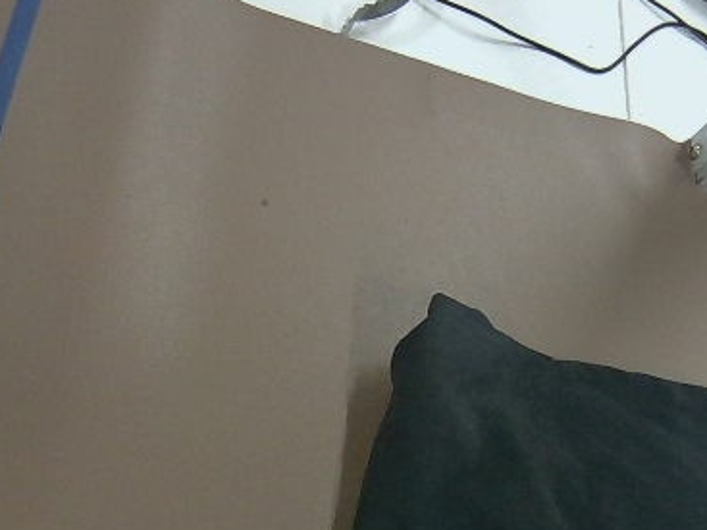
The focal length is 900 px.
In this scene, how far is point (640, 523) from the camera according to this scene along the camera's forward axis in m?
0.404

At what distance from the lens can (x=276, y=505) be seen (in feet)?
1.175

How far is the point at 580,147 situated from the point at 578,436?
175mm

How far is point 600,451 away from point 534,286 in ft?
0.298

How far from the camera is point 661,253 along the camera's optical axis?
0.493 m

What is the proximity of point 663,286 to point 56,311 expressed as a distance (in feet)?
1.019

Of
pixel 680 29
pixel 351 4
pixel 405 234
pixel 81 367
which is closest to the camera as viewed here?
pixel 81 367

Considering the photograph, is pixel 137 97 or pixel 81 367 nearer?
pixel 81 367

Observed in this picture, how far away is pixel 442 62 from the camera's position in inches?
25.97

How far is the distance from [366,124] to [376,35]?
204mm

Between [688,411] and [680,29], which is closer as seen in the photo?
[688,411]

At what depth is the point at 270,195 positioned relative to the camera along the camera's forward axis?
16.79 inches

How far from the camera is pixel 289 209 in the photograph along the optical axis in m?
0.427

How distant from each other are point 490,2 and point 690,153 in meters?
0.245

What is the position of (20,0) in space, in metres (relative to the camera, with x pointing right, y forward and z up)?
(-0.151, 0.432, 0.120)

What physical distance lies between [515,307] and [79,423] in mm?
214

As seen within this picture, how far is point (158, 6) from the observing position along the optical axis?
17.92 inches

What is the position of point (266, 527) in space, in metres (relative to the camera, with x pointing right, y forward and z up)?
(-0.035, 0.353, -0.104)

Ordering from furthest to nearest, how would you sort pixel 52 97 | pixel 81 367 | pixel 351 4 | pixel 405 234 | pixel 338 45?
pixel 351 4
pixel 338 45
pixel 405 234
pixel 52 97
pixel 81 367

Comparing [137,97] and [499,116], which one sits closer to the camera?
[137,97]

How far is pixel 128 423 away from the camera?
353 mm

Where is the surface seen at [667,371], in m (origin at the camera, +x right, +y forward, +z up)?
(0.165, 0.458, -0.055)

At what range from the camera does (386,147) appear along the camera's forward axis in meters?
0.463
